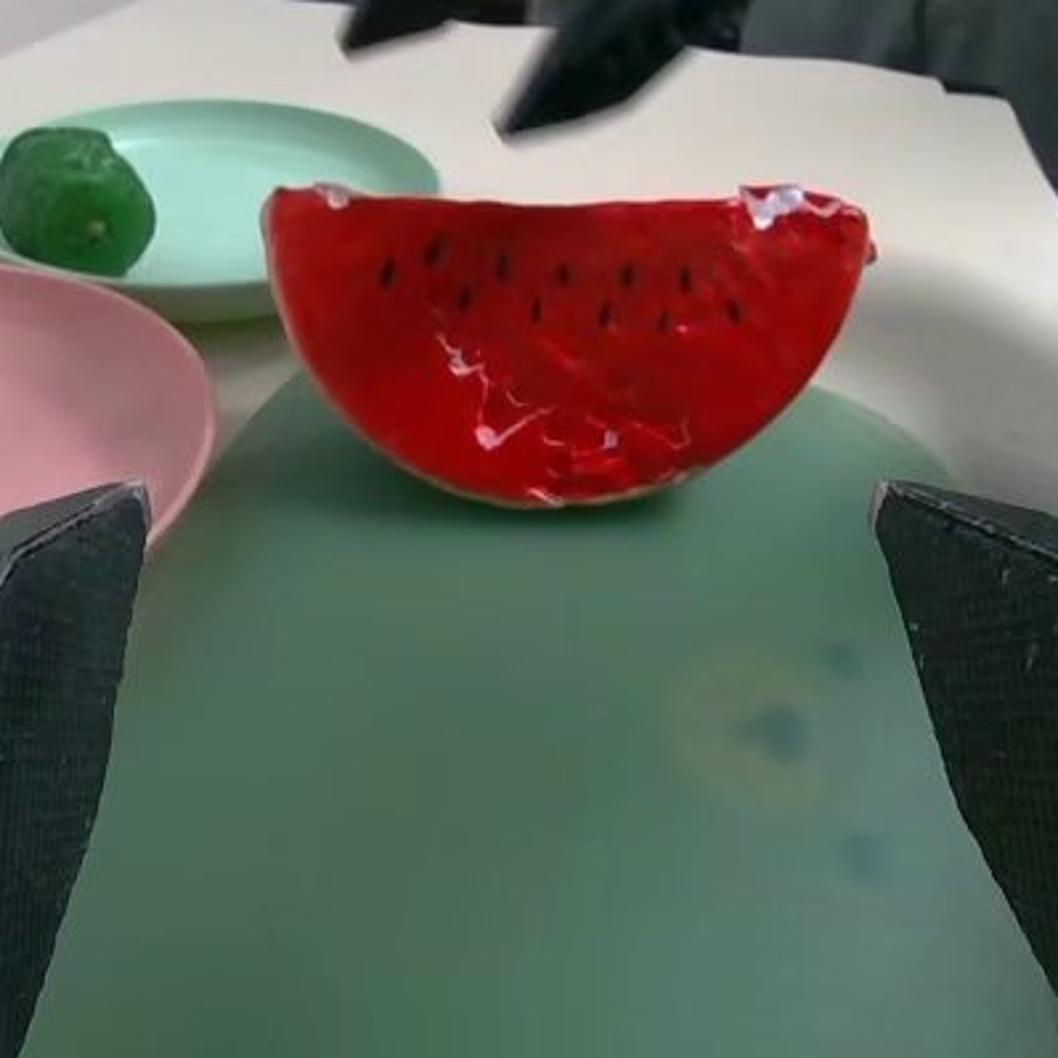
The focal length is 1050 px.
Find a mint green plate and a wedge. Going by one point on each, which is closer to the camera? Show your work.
Mint green plate: at (263, 157), depth: about 49.9 cm
Wedge: at (563, 346), depth: about 27.4 cm
Depths: 27.4 < 49.9
Closer to the camera: wedge
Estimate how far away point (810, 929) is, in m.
0.190
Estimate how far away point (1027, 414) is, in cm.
34.8
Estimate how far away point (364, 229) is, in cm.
26.9
